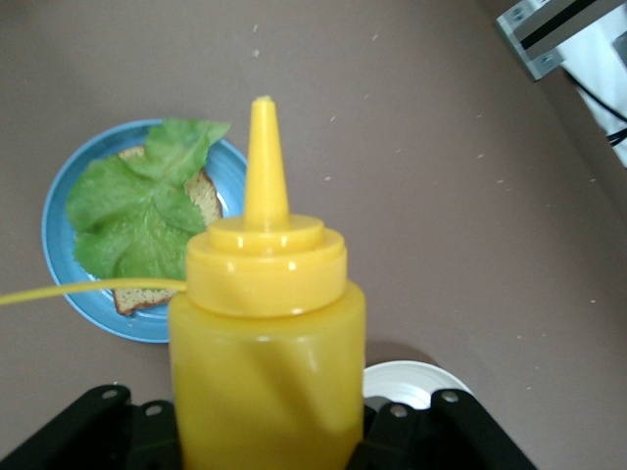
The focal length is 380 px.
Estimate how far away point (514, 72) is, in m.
0.416
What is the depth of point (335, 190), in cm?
39.0
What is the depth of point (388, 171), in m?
0.397
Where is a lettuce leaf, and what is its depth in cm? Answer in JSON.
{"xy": [133, 217], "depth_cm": 32.7}
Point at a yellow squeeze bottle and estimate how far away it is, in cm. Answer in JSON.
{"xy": [268, 318], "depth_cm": 8.1}
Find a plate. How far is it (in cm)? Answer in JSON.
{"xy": [147, 325], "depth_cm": 34.9}
